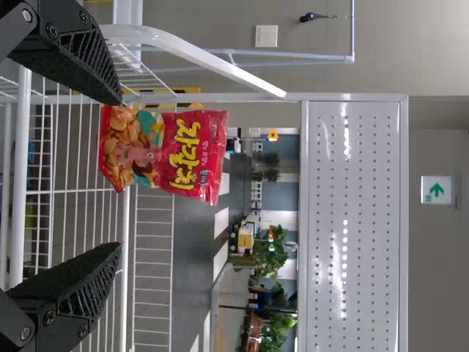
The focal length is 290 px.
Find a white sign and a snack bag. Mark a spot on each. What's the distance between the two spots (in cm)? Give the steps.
White sign: at (435, 187), depth ≈ 230.6 cm
Snack bag: at (171, 152), depth ≈ 47.5 cm
Gap in the image plane ≈ 174.0 cm
Depth gap = 230.6 - 47.5 = 183.1 cm
Straight-line distance = sqrt(gap in the image plane^2 + depth gap^2) = sqrt(174.0^2 + 183.1^2) = 252.6 cm
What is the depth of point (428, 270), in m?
2.31
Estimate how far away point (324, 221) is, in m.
0.53
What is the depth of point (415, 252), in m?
2.34
